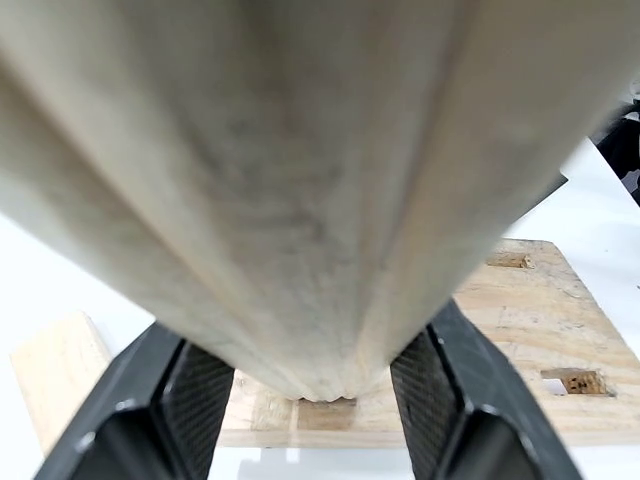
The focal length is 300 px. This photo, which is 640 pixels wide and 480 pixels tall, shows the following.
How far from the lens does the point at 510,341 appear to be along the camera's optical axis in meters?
0.134

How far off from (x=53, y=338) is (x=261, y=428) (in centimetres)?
12.5

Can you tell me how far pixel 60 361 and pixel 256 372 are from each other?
5.23 inches

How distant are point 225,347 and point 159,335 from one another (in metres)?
0.014

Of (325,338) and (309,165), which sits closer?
(309,165)

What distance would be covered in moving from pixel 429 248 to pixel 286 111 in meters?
0.029

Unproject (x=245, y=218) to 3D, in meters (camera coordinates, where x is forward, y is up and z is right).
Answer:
(0.041, 0.005, -0.010)

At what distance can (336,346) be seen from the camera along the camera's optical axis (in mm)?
64

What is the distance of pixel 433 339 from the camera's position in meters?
0.061

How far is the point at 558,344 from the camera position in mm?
131

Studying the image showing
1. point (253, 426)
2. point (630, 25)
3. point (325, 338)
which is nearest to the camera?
point (630, 25)

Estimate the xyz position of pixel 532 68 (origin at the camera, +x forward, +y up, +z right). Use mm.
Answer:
(31, 19, 22)

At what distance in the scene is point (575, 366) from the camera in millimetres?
125

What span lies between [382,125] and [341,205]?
0.43 inches

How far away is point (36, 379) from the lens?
5.54 inches

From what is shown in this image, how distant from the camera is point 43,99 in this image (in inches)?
1.25

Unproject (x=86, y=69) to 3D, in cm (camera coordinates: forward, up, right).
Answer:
(3.0, 1.9, -2.4)

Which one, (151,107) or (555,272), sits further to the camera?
(555,272)

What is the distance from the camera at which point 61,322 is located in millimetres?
159

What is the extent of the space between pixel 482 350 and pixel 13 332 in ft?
0.735

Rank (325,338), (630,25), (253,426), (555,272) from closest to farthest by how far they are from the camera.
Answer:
1. (630,25)
2. (325,338)
3. (253,426)
4. (555,272)

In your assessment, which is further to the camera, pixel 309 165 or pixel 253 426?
pixel 253 426

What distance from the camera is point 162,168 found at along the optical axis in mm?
36
